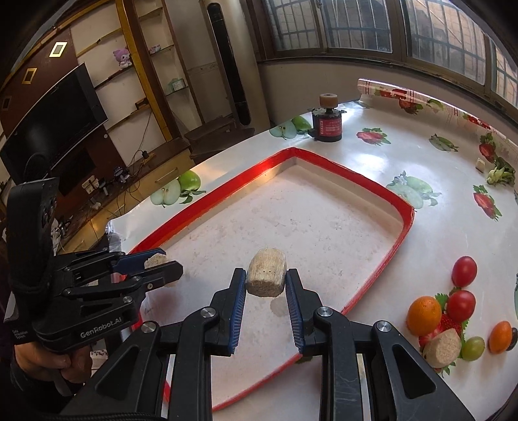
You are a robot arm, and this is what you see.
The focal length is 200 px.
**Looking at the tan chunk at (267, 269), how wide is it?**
0.023 m

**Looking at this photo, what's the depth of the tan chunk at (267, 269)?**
0.116 m

